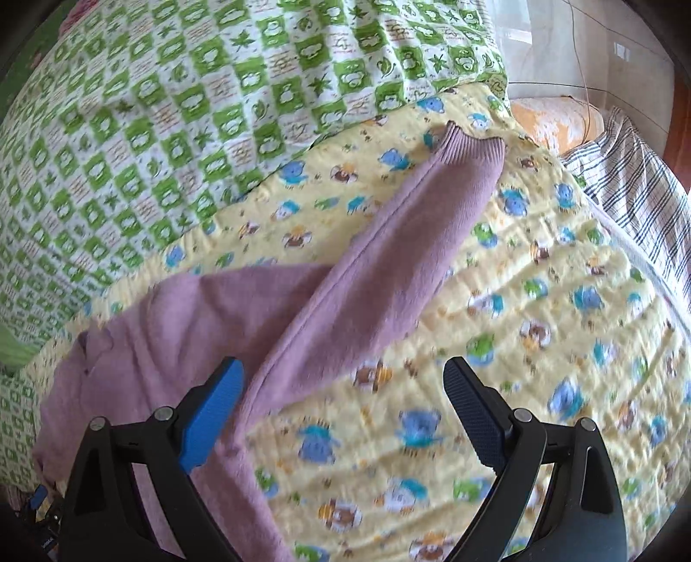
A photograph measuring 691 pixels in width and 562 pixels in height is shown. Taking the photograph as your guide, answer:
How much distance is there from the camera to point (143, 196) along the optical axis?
27.2cm

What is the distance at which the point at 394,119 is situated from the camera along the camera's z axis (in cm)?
28.1

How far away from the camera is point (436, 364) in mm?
192

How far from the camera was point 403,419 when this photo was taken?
175 millimetres

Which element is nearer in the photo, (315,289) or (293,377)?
(293,377)

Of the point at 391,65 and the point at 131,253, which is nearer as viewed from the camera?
the point at 391,65

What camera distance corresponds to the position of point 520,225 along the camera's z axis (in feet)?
0.74

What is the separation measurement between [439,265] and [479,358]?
0.08 m

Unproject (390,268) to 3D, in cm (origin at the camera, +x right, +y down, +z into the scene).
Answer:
(3.8, -1.4, 21.3)

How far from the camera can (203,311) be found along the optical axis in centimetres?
24.8

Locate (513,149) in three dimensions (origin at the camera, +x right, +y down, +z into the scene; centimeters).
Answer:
(21.8, -17.4, 25.6)

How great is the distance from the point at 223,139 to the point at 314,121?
11.5cm

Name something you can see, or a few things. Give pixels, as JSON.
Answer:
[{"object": "striped cloth", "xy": [638, 182]}, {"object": "orange cushion", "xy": [557, 116]}]

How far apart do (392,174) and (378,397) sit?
0.24m

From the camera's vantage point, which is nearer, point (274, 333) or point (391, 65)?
point (274, 333)

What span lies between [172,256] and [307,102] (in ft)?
0.90

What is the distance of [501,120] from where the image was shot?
10.51 inches

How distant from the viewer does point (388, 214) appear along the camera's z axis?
0.779ft
